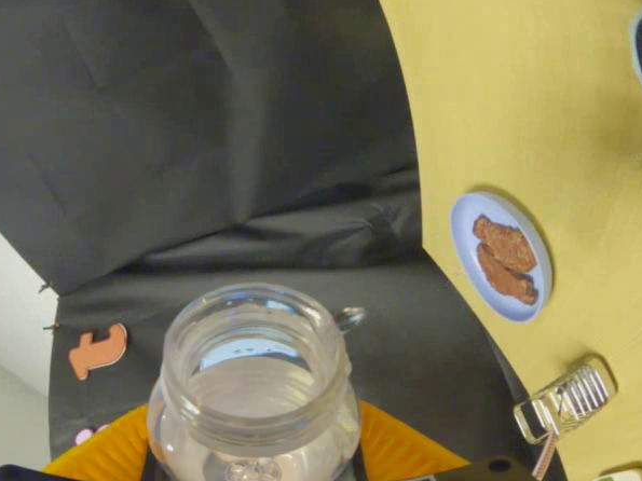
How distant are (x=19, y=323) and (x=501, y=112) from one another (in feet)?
8.200

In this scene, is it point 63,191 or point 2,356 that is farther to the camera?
point 2,356

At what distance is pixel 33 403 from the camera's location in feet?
6.427

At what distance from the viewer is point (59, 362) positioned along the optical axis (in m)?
1.064

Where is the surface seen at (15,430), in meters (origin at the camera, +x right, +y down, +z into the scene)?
(-2.360, 1.755, 1.601)

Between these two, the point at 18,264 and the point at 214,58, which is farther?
the point at 18,264

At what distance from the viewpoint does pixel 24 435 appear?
1.656m

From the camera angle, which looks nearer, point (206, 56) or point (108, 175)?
point (206, 56)

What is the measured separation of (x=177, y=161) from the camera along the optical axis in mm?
1001

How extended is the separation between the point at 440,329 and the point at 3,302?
2244mm

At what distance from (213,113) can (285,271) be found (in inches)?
21.88

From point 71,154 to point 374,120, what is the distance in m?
0.964

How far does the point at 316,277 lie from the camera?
0.918 metres

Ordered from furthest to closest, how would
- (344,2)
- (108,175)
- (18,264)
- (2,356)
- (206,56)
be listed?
(2,356), (18,264), (108,175), (206,56), (344,2)

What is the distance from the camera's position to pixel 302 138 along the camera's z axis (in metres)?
1.002

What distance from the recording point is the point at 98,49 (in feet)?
2.242

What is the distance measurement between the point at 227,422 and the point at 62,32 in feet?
3.602

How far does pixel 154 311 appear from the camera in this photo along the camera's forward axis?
1070 mm

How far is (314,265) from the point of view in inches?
37.69

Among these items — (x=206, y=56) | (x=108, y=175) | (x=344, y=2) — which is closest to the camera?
(x=344, y=2)

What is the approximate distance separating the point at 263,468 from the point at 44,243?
1540 mm

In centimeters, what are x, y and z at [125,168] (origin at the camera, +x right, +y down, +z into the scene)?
(-61.0, -27.6, 98.6)

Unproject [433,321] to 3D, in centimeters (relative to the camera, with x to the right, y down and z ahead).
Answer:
(25.3, 19.9, 73.8)
